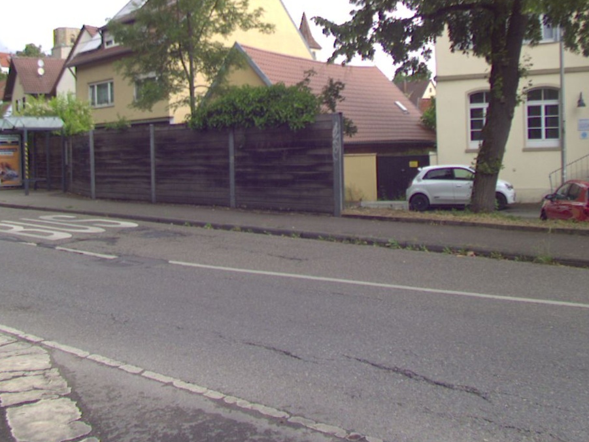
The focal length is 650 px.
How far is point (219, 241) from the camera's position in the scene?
11.5m

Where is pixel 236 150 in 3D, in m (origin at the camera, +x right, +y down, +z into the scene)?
(-1.36, -1.61, 15.19)

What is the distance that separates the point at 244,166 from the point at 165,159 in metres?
2.89

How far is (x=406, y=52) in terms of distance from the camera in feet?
48.2

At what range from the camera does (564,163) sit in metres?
21.8

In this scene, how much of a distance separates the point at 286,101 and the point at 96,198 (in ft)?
26.1

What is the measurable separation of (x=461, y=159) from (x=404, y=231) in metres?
14.8

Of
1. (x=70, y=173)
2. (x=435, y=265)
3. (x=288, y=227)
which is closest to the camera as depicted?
(x=435, y=265)

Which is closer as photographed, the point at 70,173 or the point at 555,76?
the point at 70,173

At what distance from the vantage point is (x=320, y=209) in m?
13.8

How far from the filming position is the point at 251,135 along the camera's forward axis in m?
14.8

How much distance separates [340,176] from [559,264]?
538 cm

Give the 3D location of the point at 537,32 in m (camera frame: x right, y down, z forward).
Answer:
(5.43, -4.15, 14.99)

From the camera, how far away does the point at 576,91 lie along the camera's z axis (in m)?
23.9

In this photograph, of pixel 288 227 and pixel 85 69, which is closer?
pixel 288 227

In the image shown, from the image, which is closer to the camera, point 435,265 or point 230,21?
point 435,265

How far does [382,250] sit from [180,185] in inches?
311

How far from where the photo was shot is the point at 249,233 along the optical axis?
12.2 m

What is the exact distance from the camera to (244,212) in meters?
15.1

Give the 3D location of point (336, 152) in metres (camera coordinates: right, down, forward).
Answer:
(0.82, -1.37, 13.37)

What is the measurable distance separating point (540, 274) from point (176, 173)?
10459 millimetres

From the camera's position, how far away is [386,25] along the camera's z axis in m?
15.3

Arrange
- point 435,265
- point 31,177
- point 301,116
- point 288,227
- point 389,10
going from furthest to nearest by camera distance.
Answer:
point 31,177 > point 389,10 > point 301,116 > point 288,227 > point 435,265
